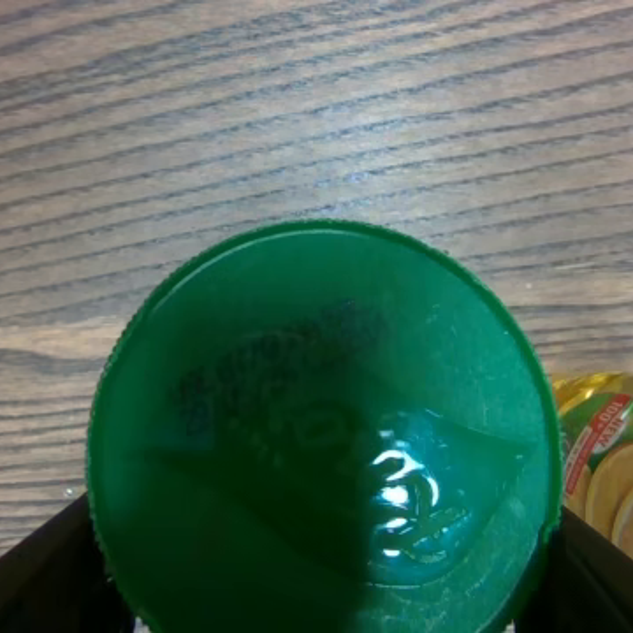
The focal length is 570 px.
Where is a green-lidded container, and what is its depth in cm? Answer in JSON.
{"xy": [322, 449], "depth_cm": 8.5}
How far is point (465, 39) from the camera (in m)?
0.18
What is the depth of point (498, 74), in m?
0.18
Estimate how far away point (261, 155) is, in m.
0.17
